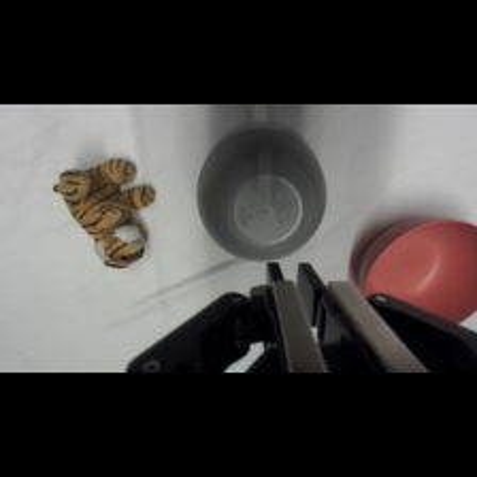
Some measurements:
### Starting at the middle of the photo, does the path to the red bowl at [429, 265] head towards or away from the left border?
Away from

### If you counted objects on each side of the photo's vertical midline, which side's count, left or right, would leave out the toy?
Right

